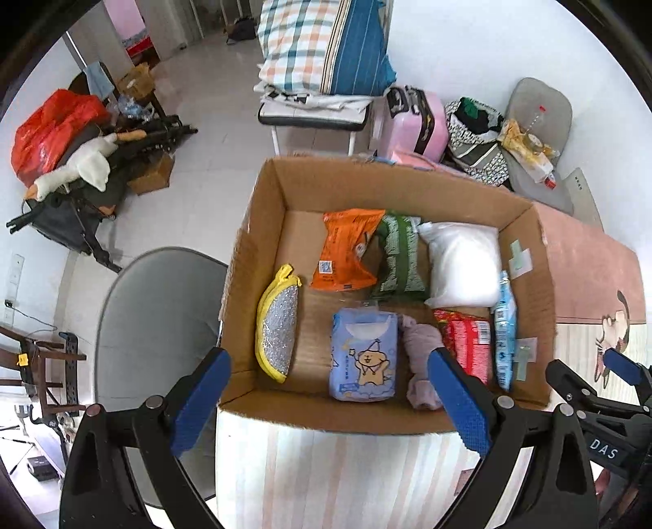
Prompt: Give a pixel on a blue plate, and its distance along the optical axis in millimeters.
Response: Not in the image

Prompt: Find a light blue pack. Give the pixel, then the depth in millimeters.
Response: 504,321, 240 millimeters

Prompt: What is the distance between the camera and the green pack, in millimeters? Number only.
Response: 256

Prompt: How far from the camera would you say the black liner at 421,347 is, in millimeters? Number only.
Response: Not found

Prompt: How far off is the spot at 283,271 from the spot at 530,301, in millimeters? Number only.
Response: 299

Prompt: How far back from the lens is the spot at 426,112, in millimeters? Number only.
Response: 691

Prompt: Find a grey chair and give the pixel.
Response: 159,317

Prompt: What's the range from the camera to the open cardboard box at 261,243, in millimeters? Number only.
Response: 246

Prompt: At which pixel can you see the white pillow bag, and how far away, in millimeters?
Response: 462,260, 245 millimeters

